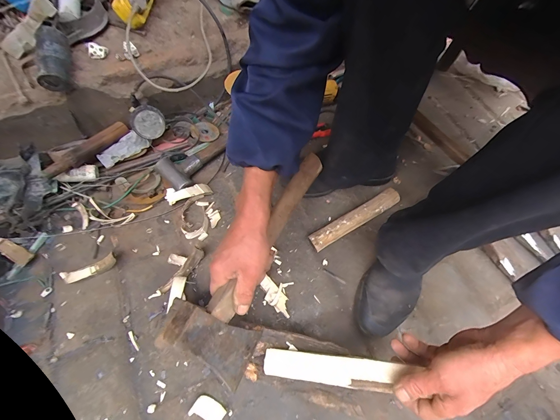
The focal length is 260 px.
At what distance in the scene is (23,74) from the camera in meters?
0.528

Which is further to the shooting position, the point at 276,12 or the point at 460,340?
the point at 460,340

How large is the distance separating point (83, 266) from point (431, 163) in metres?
0.809

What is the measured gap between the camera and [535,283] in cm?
28.1

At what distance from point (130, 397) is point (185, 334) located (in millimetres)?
247

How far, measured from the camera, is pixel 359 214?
0.539 metres

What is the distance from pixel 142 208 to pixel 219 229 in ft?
0.572

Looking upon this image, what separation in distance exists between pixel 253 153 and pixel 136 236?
37.3 centimetres

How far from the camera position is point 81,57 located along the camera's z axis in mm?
553

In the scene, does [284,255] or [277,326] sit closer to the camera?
[277,326]

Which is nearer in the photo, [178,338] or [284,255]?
[178,338]

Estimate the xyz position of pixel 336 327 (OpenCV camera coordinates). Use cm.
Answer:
(10.4, 21.4, 47.8)

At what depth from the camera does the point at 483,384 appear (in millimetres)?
274

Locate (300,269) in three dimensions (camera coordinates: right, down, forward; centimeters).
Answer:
(4.0, 11.8, 51.9)

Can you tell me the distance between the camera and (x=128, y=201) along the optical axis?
558 millimetres

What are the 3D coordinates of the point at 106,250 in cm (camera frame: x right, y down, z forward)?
(-35.3, 8.3, 53.0)

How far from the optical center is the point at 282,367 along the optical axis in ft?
1.224

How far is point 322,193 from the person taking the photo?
0.586 meters

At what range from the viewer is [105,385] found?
1.415 ft

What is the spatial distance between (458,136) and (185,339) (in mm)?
791

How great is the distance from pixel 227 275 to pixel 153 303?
23.4cm

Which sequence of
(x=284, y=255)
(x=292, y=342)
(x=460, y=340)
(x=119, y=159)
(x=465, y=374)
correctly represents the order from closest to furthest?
(x=465, y=374)
(x=460, y=340)
(x=292, y=342)
(x=284, y=255)
(x=119, y=159)

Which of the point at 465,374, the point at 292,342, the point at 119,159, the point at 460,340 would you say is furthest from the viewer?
the point at 119,159
